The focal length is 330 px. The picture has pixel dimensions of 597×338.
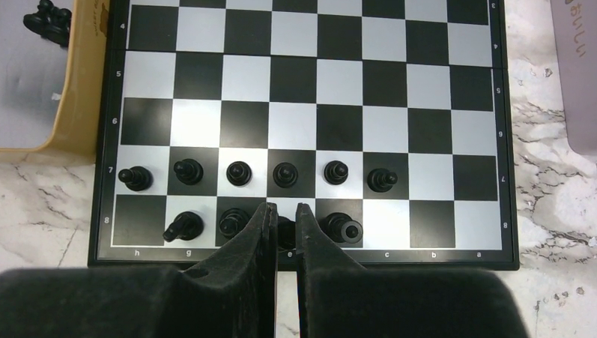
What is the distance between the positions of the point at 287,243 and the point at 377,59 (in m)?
0.14

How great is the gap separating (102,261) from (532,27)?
355 millimetres

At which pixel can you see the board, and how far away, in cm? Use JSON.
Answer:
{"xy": [459, 123], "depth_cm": 22.5}

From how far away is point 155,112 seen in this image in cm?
21.1

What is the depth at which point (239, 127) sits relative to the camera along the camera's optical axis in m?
0.21

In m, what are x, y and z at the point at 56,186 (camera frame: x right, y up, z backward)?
(-0.163, -0.012, -0.217)

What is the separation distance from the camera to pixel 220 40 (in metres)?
0.22

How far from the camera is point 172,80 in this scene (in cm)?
21.4

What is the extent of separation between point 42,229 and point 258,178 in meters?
0.15

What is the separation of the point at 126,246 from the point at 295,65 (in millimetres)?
160

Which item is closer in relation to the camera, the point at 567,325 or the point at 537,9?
the point at 567,325

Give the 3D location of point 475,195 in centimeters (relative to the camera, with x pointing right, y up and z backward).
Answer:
(12.1, -1.8, -22.0)

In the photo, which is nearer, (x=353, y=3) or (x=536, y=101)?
(x=353, y=3)

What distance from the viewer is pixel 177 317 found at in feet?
0.12

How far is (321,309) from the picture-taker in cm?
3.1

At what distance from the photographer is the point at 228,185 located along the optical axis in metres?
0.21

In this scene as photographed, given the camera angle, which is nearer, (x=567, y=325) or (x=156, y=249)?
(x=156, y=249)

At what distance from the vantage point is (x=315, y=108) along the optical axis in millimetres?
218
